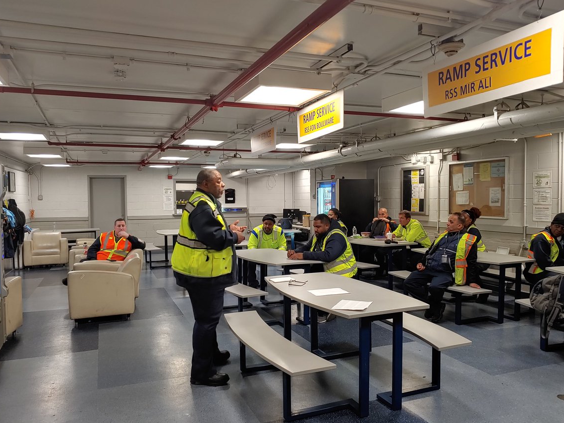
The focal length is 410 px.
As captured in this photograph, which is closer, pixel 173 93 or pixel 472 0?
pixel 472 0

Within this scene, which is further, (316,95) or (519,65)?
(316,95)

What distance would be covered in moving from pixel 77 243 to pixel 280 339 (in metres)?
7.67

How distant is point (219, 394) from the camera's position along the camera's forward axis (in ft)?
10.2

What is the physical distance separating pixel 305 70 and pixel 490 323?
365 cm

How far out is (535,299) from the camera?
4115 mm

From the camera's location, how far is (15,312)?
4.37 meters

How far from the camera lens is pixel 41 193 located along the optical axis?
11827 millimetres

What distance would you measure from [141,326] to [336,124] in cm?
322

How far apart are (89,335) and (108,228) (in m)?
9.07

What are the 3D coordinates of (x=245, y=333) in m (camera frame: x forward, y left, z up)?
(3.16, 0.28, -0.95)

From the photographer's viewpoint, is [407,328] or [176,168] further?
[176,168]

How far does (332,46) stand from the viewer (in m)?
3.55

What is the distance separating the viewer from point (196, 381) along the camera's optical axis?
327cm

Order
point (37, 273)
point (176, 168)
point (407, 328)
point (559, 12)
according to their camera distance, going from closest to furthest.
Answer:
1. point (559, 12)
2. point (407, 328)
3. point (37, 273)
4. point (176, 168)

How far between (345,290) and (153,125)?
494 centimetres

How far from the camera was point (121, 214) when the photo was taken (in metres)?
12.9

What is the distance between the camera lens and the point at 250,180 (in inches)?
560

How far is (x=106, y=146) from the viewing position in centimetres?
798

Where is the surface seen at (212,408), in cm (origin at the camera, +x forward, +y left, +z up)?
(289, 50, -141)

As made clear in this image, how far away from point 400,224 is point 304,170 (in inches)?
258

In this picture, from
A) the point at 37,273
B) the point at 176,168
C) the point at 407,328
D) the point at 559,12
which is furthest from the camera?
the point at 176,168

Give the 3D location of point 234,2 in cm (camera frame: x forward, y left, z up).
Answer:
(278, 32, 142)
